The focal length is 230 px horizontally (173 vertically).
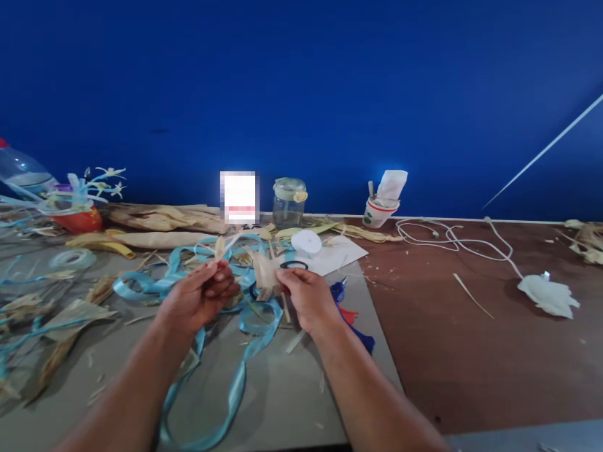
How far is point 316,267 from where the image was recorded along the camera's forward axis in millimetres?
466

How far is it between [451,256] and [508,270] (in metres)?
0.118

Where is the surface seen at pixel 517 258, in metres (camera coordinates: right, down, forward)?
(0.513, 0.103, 0.541)

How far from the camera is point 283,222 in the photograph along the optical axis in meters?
0.567

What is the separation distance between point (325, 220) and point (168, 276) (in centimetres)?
34.8

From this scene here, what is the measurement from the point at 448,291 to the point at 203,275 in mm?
440

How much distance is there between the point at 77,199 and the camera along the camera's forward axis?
406 millimetres

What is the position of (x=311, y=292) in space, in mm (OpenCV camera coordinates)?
(12, 109, 295)

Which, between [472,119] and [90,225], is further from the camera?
[472,119]

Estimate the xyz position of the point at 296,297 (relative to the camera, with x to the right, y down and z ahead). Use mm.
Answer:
(-6, 119, 301)

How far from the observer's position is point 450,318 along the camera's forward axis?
404mm

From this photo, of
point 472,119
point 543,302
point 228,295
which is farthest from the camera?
point 472,119

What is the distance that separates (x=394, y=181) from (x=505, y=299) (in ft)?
1.213

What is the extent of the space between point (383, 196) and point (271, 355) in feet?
1.422

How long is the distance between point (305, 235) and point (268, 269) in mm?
168

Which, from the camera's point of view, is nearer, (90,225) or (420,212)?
(90,225)

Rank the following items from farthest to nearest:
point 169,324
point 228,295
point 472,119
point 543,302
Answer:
point 472,119
point 543,302
point 228,295
point 169,324

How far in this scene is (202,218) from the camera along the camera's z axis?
0.498 m

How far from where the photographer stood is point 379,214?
0.545 meters

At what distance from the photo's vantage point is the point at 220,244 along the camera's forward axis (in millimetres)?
349

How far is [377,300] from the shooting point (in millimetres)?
422

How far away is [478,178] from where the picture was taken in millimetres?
592
